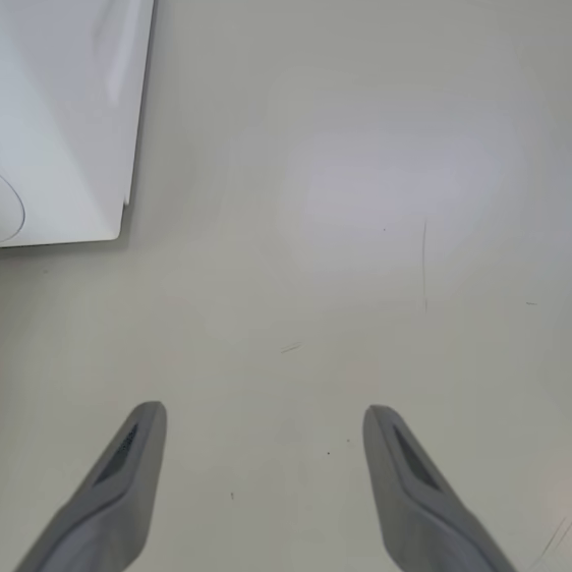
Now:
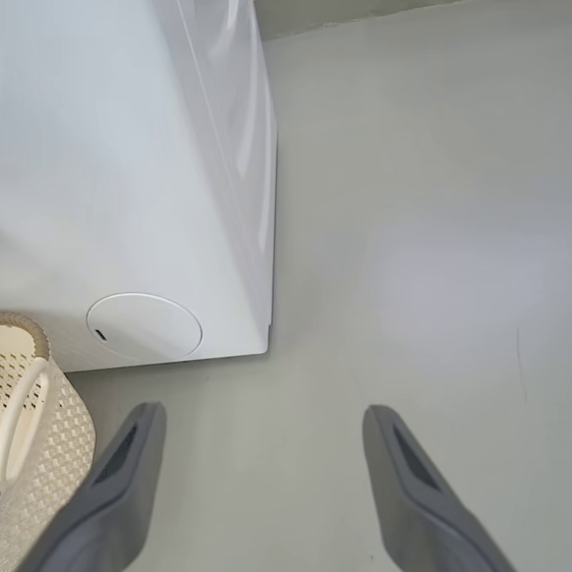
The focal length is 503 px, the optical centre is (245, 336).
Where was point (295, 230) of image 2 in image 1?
[171, 88]
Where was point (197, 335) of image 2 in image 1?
[19, 212]
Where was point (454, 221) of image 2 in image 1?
[363, 87]
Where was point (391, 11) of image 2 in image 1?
out of view
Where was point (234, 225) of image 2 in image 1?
[40, 37]
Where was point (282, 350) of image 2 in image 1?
[140, 237]
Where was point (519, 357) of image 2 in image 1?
[421, 254]
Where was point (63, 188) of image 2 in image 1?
out of view
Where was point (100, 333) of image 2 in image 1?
out of view
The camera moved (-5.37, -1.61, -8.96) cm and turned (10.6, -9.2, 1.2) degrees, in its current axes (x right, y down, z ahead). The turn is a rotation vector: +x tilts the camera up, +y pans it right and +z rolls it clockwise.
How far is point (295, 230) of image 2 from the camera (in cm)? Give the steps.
Match in image 1: (171, 88)
Lens distortion: small
Corrected for the turn = (171, 88) rotated by (-10.6, 9.2, -1.2) degrees = (251, 198)
Shift in x = 251 − 295 = -44 px
Pixels from centre = 251 − 245 = 6 px
Depth = (focal length × move right − pixels from centre × move ahead) ÷ shift = (503 × (-5.37) − 6 × (-8.96)) ÷ (-44) = (-2701.11 − (-53.76)) ÷ (-44) = -2647.35 ÷ (-44) = 60.2 cm
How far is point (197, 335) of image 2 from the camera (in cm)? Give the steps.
Match in image 1: (19, 212)
Lens distortion: small
Corrected for the turn = (19, 212) rotated by (-10.6, 9.2, -1.2) degrees = (113, 315)
Shift in x = 113 − 197 = -84 px
Pixels from centre = 113 − 245 = -132 px
Depth = (focal length × move right − pixels from centre × move ahead) ÷ shift = (503 × (-5.37) − (-132) × (-8.96)) ÷ (-84) = (-2701.11 − 1182.72) ÷ (-84) = -3883.83 ÷ (-84) = 46.2 cm
